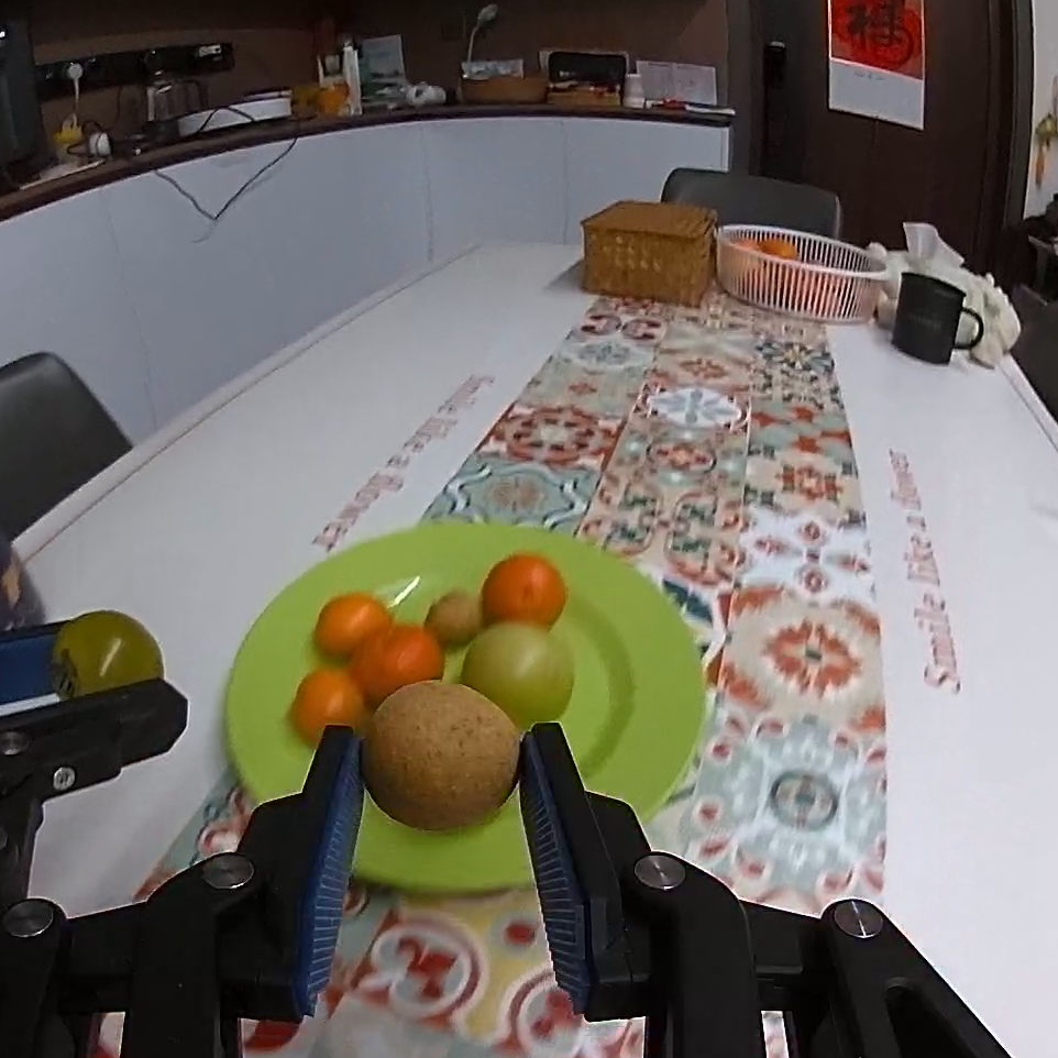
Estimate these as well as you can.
- When the small brown round fruit at (440,755) is moved to the green plate at (636,709), does it go right or left in the photo?
- right
- Using the small brown round fruit at (440,755) as the baseline, is the green plate at (636,709) closer to the camera or farther from it?
- farther
- Does the small brown round fruit at (440,755) measure narrower than 1 cm?
- no
